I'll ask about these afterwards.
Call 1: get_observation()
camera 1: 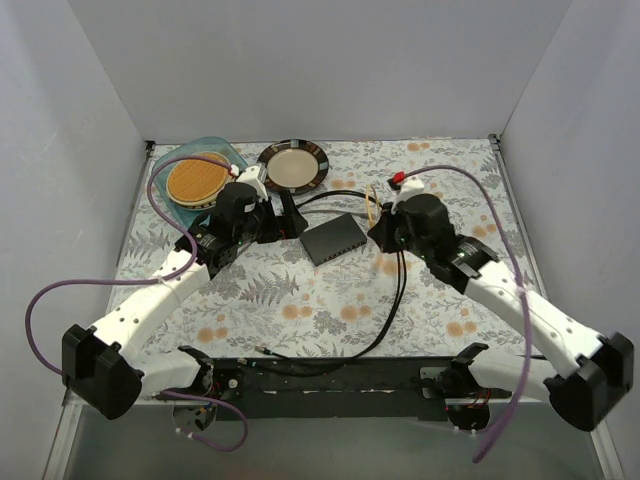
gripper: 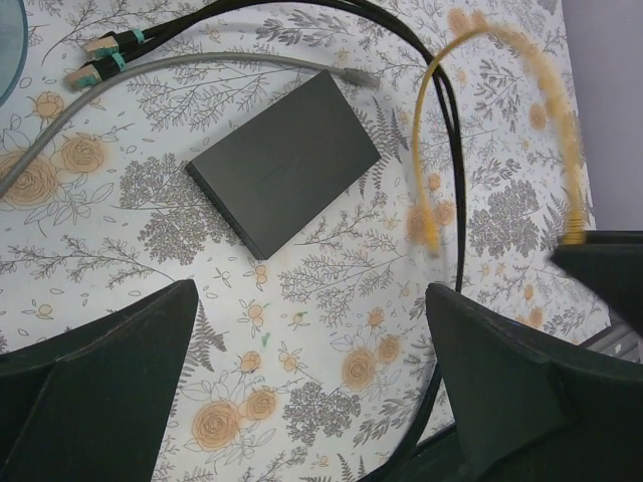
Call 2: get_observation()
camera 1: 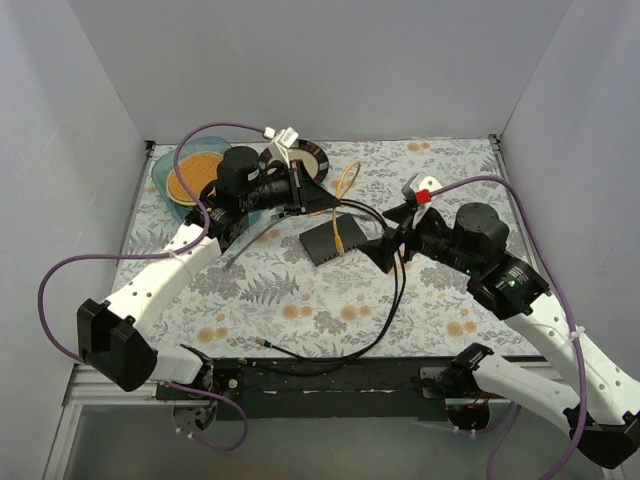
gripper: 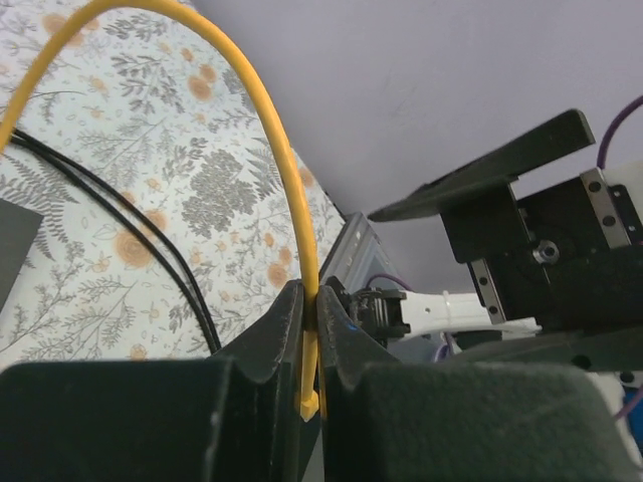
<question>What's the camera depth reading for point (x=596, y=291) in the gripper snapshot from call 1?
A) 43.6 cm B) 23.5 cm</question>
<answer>B</answer>
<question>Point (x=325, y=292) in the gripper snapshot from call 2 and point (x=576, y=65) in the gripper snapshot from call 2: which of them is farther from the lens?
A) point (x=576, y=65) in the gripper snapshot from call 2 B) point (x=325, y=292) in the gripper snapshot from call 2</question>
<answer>A</answer>
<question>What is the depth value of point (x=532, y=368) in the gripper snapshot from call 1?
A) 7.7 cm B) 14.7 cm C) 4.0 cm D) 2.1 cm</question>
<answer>A</answer>
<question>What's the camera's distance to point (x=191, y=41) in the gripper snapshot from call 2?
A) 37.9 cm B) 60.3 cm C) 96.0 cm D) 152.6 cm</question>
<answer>B</answer>
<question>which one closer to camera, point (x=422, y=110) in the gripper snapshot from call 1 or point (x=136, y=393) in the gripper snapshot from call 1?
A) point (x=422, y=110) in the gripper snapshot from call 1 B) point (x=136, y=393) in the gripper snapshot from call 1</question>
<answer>B</answer>
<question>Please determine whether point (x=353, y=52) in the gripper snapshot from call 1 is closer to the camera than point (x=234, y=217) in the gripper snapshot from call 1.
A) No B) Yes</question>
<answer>A</answer>
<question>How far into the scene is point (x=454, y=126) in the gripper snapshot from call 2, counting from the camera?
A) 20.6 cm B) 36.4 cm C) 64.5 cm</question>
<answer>C</answer>
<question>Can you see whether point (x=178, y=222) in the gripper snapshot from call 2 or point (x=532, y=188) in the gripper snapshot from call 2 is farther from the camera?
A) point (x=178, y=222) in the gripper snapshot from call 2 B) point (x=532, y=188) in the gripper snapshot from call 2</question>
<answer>B</answer>
